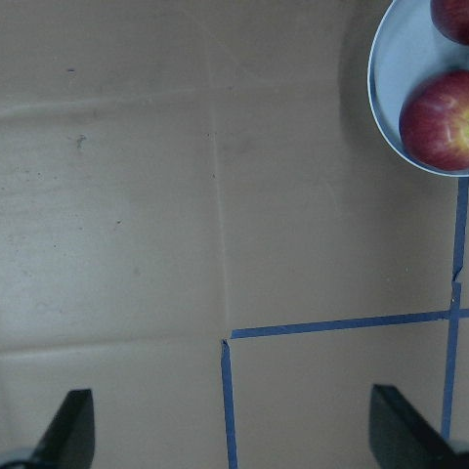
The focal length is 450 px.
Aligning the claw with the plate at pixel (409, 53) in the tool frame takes 6.8 in right and 7.6 in up.
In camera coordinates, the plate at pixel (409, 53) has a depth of 15.4 in.
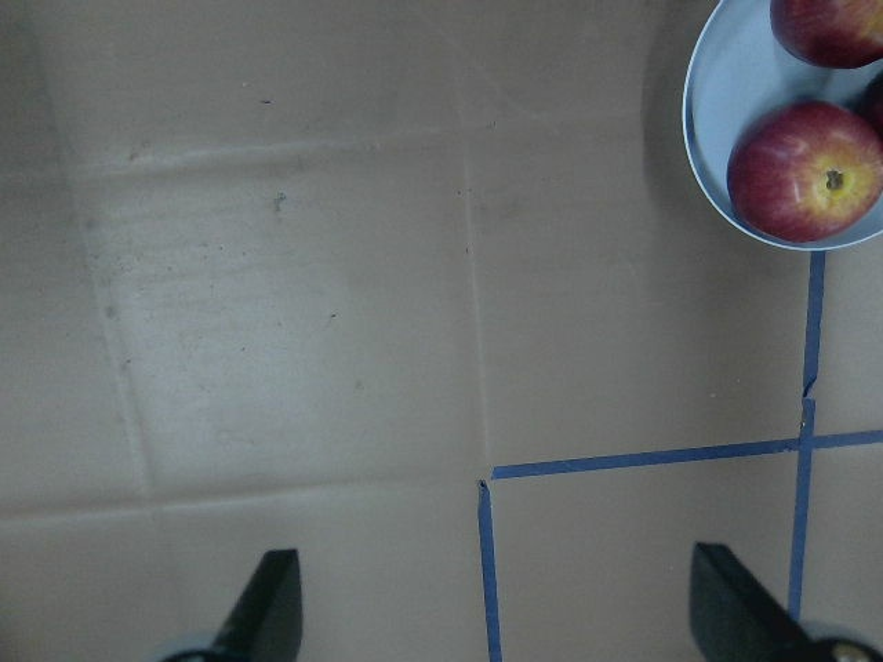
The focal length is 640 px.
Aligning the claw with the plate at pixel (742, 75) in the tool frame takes 6.7 in right and 7.6 in up.
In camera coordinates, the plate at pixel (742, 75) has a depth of 15.5 in.
